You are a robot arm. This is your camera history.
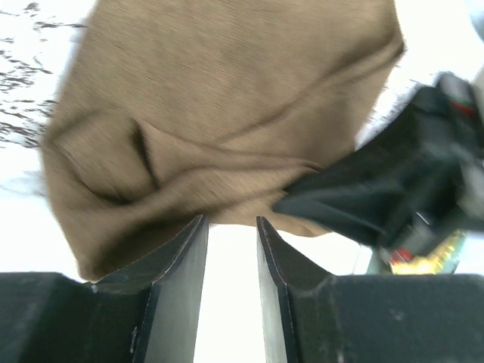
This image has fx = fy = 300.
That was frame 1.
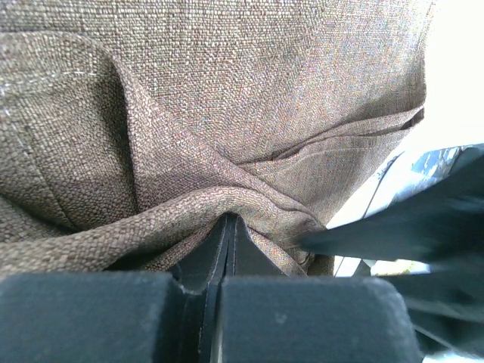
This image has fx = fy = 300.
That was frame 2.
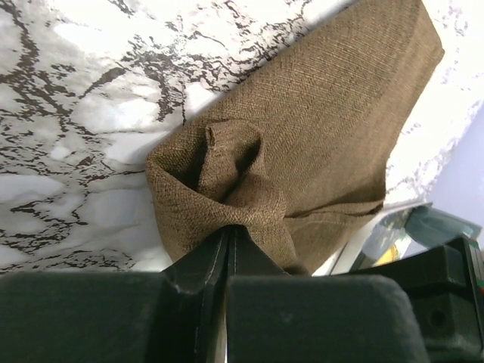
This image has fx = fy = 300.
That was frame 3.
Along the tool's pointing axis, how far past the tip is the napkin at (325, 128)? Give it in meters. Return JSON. {"answer_m": 0.051}
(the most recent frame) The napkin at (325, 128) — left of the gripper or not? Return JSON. {"answer": false}
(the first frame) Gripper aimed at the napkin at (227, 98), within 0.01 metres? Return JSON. {"answer": false}
